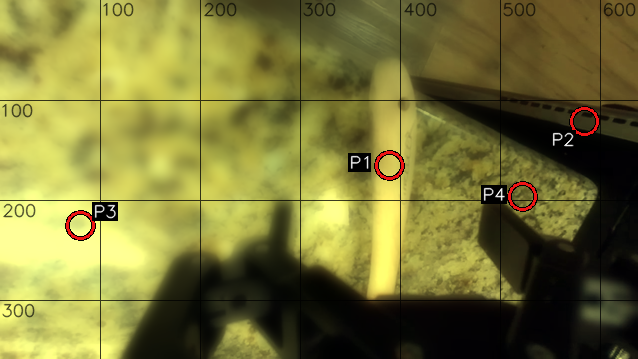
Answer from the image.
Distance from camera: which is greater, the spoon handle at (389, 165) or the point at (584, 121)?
point at (584, 121)
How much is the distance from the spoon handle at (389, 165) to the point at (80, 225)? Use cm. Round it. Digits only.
14
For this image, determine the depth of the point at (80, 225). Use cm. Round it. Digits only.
15
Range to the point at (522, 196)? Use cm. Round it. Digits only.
25
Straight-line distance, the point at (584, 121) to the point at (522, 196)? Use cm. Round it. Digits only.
12
